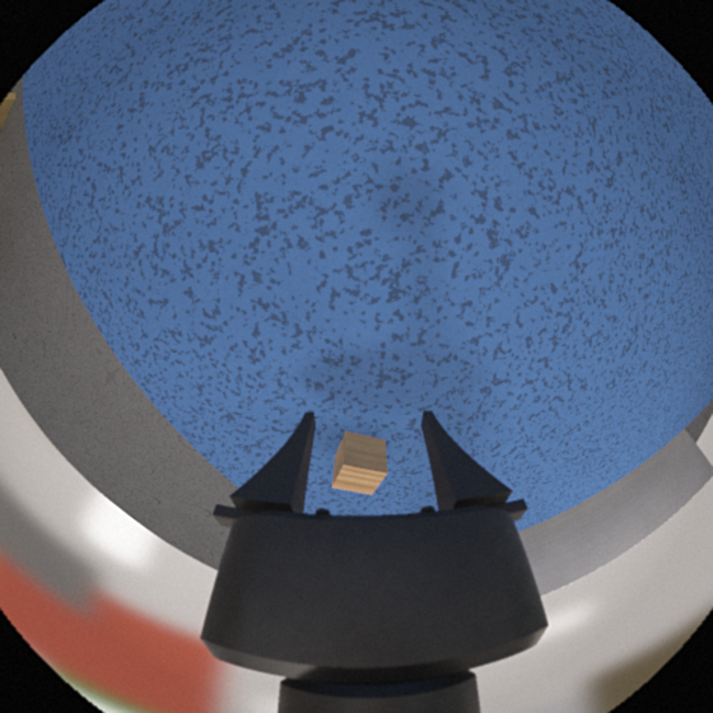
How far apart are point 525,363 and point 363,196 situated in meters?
0.156

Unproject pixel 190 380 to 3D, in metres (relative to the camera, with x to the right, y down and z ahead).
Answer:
(-0.131, 0.019, 0.186)

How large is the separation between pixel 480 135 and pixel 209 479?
2.050 meters

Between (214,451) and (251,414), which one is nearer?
(251,414)

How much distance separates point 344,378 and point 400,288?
71 mm

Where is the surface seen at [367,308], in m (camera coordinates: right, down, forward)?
(0.006, -0.028, 0.155)

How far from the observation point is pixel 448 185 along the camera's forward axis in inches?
4.61

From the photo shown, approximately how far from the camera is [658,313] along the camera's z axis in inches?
5.50

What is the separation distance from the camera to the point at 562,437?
0.708 ft

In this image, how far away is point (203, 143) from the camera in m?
0.102

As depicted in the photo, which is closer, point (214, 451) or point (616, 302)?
point (616, 302)

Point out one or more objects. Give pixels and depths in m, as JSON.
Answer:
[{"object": "cube", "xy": [359, 464], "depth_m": 0.183}]

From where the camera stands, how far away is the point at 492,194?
4.61 inches

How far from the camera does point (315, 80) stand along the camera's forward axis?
0.287 ft

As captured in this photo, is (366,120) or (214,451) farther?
(214,451)

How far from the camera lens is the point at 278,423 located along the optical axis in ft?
0.673

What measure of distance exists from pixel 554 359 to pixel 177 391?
30.5cm

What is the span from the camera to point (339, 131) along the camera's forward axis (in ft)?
0.343
